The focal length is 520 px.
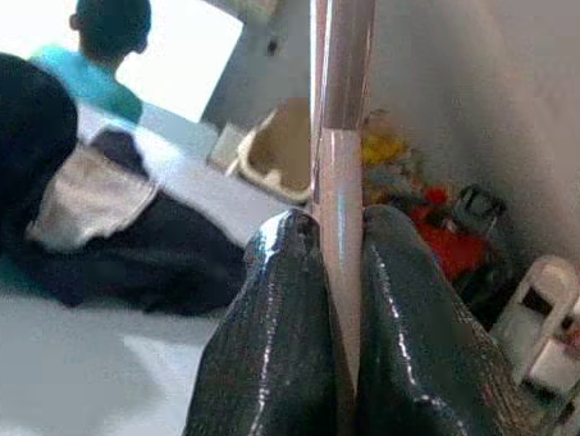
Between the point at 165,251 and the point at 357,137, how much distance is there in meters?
0.28

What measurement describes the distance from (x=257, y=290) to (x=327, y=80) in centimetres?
4.1

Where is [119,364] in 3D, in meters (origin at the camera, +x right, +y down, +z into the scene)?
(-0.091, 0.078, 0.281)

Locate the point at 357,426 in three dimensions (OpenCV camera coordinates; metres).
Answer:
(0.009, 0.027, 0.069)

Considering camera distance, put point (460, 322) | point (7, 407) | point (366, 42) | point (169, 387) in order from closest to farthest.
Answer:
point (460, 322) → point (366, 42) → point (7, 407) → point (169, 387)

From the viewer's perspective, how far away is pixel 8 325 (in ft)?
0.86

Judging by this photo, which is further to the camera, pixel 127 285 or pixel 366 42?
pixel 127 285

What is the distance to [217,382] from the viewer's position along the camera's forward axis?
61 mm

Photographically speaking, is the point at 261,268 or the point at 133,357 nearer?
the point at 261,268

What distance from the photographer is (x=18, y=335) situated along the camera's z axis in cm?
26.1

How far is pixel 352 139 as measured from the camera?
9.2 centimetres

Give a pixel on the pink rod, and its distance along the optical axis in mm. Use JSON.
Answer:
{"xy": [341, 85], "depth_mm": 89}

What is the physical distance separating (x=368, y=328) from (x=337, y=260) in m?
0.01

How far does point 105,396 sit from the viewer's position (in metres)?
0.26

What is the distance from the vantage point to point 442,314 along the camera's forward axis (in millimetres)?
65

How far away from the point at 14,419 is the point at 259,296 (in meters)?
0.20

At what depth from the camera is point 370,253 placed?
0.254 feet

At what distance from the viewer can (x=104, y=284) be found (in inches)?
12.55
